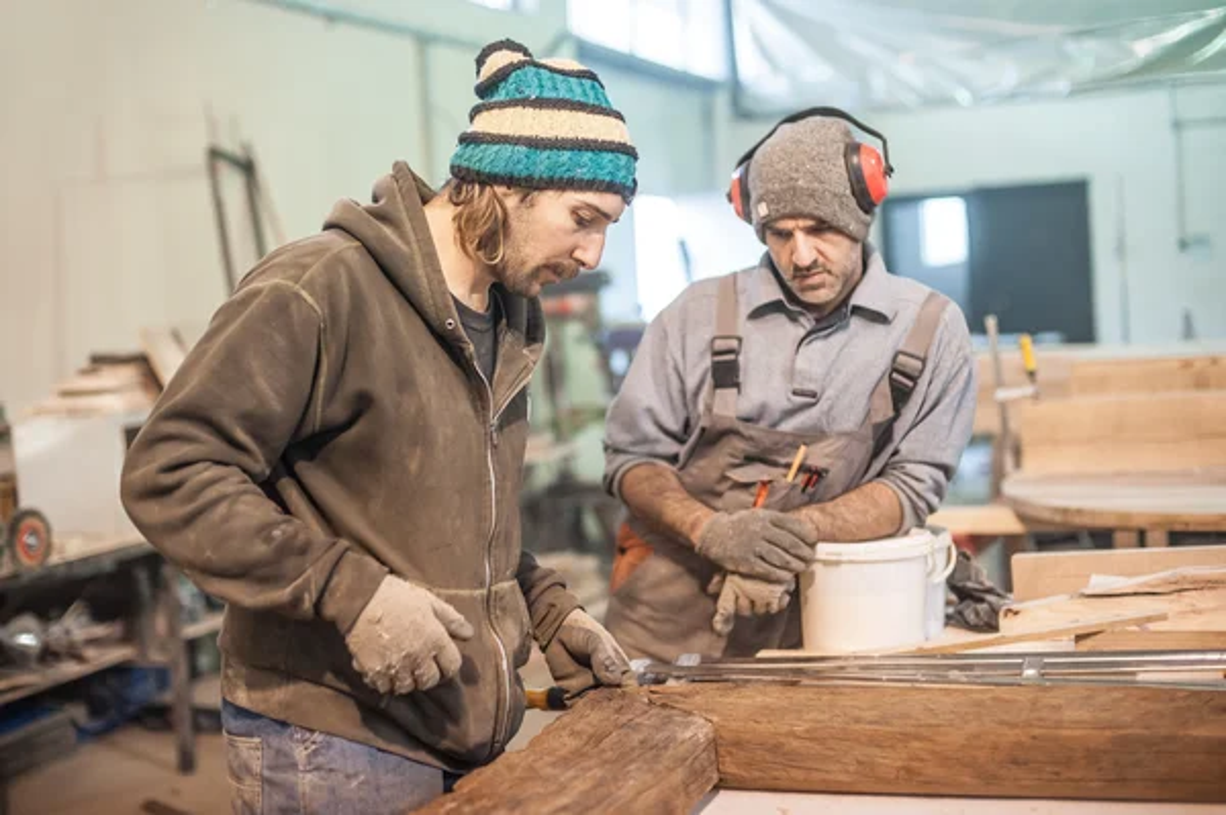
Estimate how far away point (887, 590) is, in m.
2.311
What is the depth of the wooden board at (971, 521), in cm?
394.1
